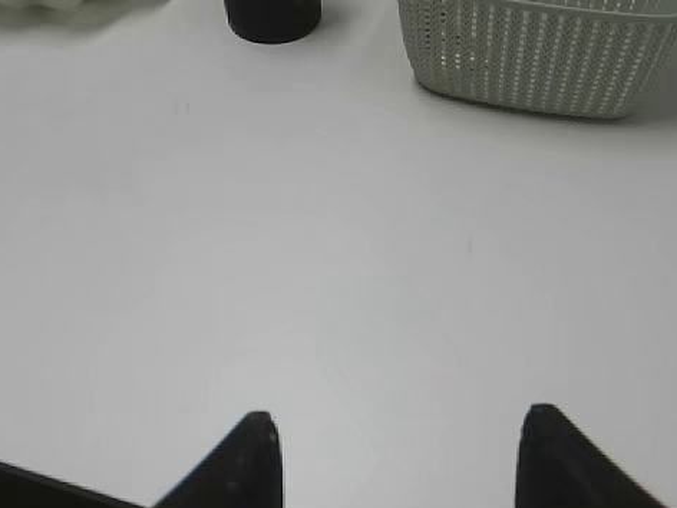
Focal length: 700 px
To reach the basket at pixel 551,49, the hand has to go right.
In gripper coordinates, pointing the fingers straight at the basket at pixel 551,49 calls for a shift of 104 millimeters right and 42 millimeters up.
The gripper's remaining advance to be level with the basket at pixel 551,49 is 392 millimeters.
